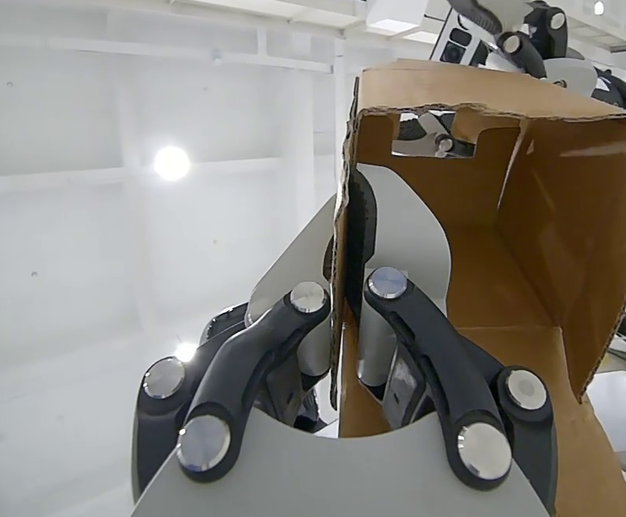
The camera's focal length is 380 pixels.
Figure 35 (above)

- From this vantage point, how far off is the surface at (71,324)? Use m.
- 4.7 m.
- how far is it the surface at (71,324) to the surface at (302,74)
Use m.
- 4.0 m.
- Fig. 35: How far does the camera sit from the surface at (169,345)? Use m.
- 5.3 m.
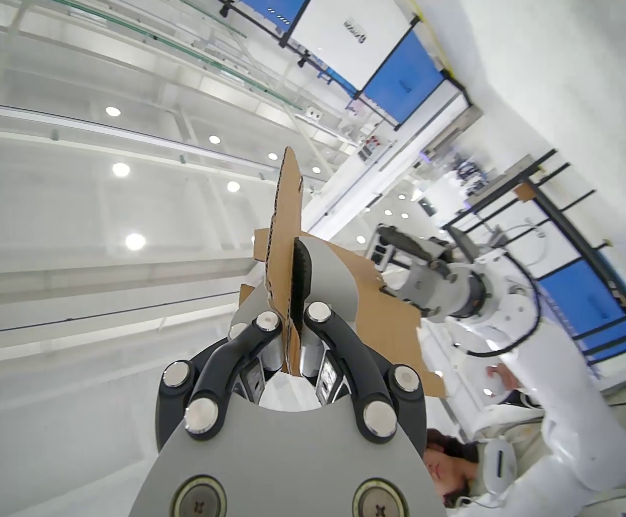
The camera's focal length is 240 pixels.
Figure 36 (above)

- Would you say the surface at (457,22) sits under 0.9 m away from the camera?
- No.
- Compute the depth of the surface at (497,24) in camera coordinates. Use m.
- 0.3 m.
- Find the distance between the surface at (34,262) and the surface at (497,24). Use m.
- 4.8 m.
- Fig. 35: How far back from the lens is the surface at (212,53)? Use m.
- 4.4 m.
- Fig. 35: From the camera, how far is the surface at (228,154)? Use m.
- 4.9 m.
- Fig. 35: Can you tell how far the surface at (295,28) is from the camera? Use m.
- 4.6 m.
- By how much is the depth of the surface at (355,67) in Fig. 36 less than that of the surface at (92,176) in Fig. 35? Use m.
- 1.4 m.
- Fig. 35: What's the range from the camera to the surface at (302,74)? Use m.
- 4.9 m.
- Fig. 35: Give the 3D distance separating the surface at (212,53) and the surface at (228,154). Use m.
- 1.2 m.
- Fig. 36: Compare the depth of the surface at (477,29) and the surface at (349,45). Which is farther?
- The surface at (349,45).
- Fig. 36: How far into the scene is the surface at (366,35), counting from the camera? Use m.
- 2.6 m.
